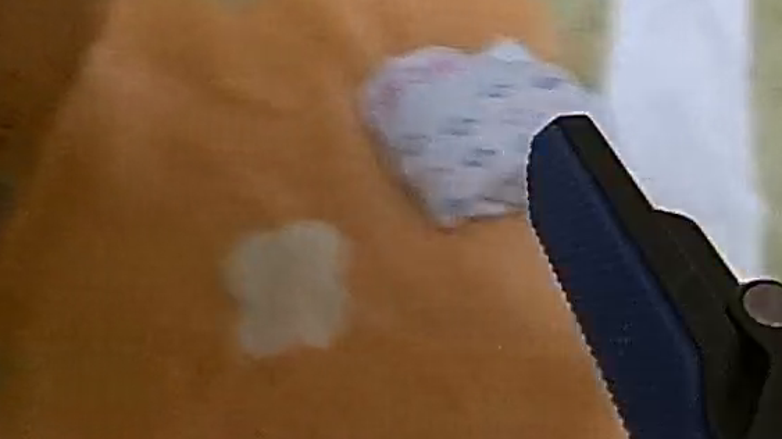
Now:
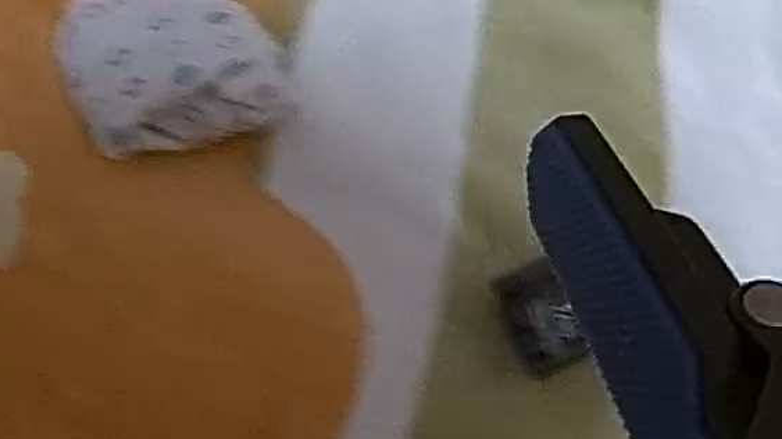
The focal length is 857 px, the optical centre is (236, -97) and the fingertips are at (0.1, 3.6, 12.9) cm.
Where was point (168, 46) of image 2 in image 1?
[509, 115]
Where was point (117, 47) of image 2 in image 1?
[460, 116]
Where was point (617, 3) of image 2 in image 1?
out of view
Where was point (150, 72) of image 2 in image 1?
[497, 143]
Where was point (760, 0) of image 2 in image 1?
out of view
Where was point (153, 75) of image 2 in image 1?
[500, 146]
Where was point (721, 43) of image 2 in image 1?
out of view
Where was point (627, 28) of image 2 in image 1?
out of view
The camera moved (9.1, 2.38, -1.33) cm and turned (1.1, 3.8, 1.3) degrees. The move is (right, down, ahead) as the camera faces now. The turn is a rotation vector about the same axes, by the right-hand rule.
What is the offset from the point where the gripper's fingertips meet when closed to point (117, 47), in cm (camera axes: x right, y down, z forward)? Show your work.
In image 1: (460, 116)
Lens distortion: small
Corrected for the turn = (460, 116) rotated by (-1.1, -3.8, -1.3) degrees = (406, 126)
Shift in x = 406 - 117 = 289 px
Pixels from centre = 406 - 236 = 170 px
Depth = (focal length * move right - pixels from centre * move ahead) / shift = (857 * 9.1 - 170 * (-1.33)) / 289 = (7798.7 - (-226.1)) / 289 = 8024.8 / 289 = 27.8 cm
Right of the camera = (x - centre x) * depth / focal length = (117 - 236) * 27.8 / 857 = -3.9 cm
Down from the camera = (y - centre y) * depth / focal length = (47 - (-97)) * 27.8 / 857 = 4.7 cm
Offset = (right, down, depth) - fingertips = (-3.9, 4.7, 27.8) - (0.1, 3.6, 12.9) = (-4.0, 1.1, 14.9) cm
If I closed now, would that point be between the fingertips? no
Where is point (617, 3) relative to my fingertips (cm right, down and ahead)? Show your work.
In image 1: out of view, so can't triangulate
Estimated depth ~ 30.3 cm
Right of the camera ~ 14.6 cm
Down from the camera ~ 3.8 cm
Offset = (right, down, depth) - fingertips = (14.6, 3.8, 30.3) - (0.1, 3.6, 12.9) = (14.5, 0.2, 17.4) cm
If I closed now, would that point be between the fingertips? no
